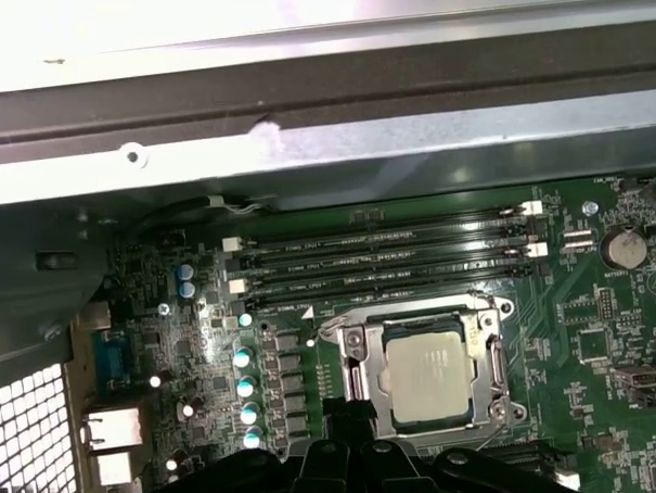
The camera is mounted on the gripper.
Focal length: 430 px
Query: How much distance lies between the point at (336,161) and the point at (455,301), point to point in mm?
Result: approx 168 mm
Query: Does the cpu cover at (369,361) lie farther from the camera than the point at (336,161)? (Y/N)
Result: Y
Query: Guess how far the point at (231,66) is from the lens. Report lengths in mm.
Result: I'd say 72 mm.
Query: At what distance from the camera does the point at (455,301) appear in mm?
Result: 223 mm.
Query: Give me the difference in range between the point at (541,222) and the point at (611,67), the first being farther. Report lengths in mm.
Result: 136 mm more distance.
